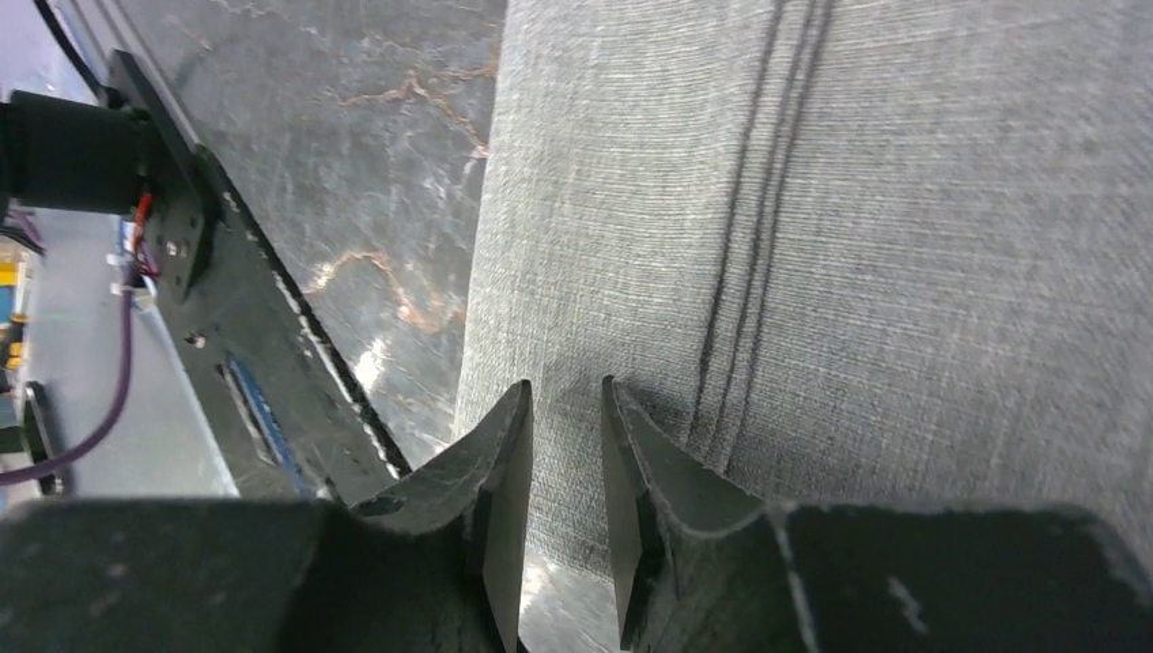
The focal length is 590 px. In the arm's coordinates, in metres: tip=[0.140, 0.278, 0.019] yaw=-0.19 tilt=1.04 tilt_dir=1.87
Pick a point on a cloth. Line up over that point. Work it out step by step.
Cloth: pixel (815, 231)
Going straight down, the gripper lands at: (592, 390)
Error right in the image ≈ 0.057 m
Error up in the image ≈ 0.036 m
Image right, in the arm's axes = (cos(yaw), sin(yaw)) = (cos(-0.19), sin(-0.19)) = (0.982, -0.189)
Image up, in the arm's axes = (-sin(yaw), cos(yaw)) = (0.189, 0.982)
Move = error right · image right + error up · image up = 0.057 · (0.982, -0.189) + 0.036 · (0.189, 0.982) = (0.063, 0.025) m
New position = tip + move = (0.140, 0.278) + (0.063, 0.025) = (0.203, 0.303) m
Length of the move = √(0.063² + 0.025²) = 0.068 m
Lined up already (within 0.02 m)? 0.068 ≥ 0.02, so no
